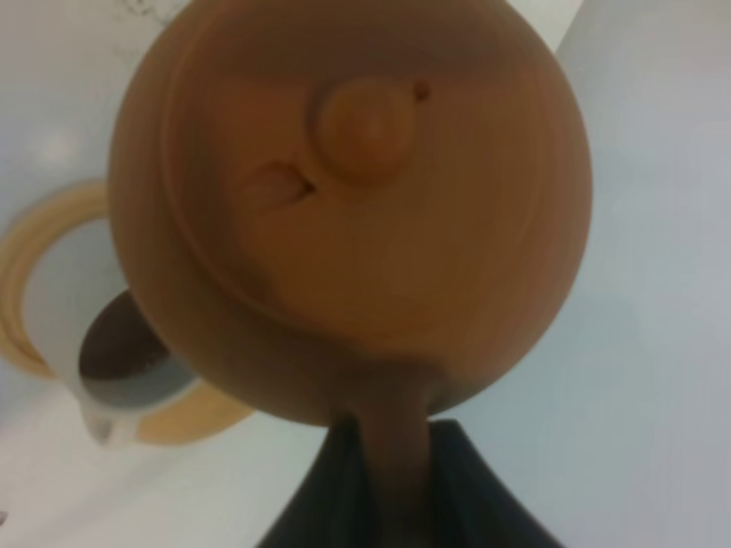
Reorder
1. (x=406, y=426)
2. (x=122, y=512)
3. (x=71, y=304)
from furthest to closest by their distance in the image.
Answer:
1. (x=122, y=512)
2. (x=71, y=304)
3. (x=406, y=426)

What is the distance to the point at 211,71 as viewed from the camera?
11.6 cm

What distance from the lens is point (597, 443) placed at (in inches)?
16.49

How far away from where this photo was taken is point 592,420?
1.367ft

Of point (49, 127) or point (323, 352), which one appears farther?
point (49, 127)

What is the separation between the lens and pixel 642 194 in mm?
378

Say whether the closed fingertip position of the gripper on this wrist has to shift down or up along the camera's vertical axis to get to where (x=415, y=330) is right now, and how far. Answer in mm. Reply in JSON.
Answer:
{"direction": "up", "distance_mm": 21}

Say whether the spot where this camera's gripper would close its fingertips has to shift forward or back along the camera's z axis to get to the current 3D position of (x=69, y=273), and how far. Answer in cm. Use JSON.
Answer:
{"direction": "forward", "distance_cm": 8.3}

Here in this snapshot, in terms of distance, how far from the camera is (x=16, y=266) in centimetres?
21.0

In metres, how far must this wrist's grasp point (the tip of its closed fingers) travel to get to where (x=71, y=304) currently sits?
0.116

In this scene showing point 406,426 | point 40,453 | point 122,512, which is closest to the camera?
point 406,426

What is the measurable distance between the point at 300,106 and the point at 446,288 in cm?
3.8

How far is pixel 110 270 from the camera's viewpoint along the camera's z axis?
201 mm

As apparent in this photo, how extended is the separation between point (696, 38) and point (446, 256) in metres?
0.304

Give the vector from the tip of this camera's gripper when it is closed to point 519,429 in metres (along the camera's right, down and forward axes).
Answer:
(0.091, 0.065, 0.310)

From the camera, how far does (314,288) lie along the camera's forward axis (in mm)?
112

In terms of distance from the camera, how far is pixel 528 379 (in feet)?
1.380

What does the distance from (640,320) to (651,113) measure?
11.4 centimetres

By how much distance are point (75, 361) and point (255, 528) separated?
22.2 cm

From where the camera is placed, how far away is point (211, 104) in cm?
11.5

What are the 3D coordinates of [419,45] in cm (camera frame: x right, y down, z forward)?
(0.9, -3.9, 11.9)

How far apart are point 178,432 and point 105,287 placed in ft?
0.403

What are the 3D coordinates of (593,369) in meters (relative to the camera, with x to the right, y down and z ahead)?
(0.132, 0.055, 0.410)

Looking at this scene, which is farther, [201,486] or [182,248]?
[201,486]

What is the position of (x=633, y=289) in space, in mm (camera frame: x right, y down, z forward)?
(149, 8, 393)

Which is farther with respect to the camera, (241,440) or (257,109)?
(241,440)
